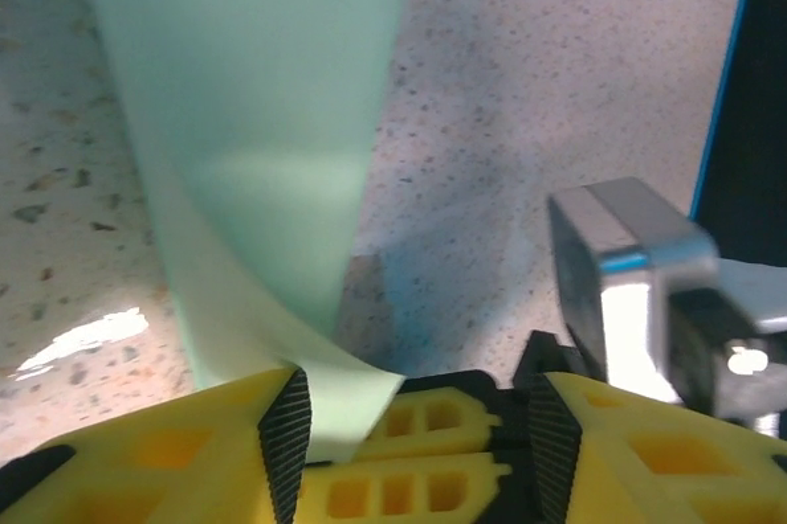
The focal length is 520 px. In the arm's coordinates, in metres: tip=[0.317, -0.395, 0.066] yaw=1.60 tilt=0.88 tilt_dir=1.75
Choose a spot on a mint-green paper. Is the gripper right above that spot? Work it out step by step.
Mint-green paper: pixel (249, 31)
Going straight down, the gripper lands at: (275, 309)
Error right in the image ≈ 0.007 m, after correcting for the viewing angle (in raw pixels, the point is left of the landing spot)
Error up in the image ≈ 0.062 m
Image right, in the arm's axes = (cos(yaw), sin(yaw)) = (cos(1.60), sin(1.60)) = (-0.029, 1.000)
Image up, in the arm's axes = (-sin(yaw), cos(yaw)) = (-1.000, -0.029)
Move = error right * image right + error up * image up = 0.007 * (-0.029, 1.000) + 0.062 * (-1.000, -0.029) = (-0.062, 0.005) m
New position = tip + move = (0.317, -0.395) + (-0.062, 0.005) = (0.255, -0.390) m
Length of the move = sqrt((-0.062)^2 + 0.005^2) = 0.062 m
Lined up (within 0.02 m)? 0.062 >= 0.02, so no
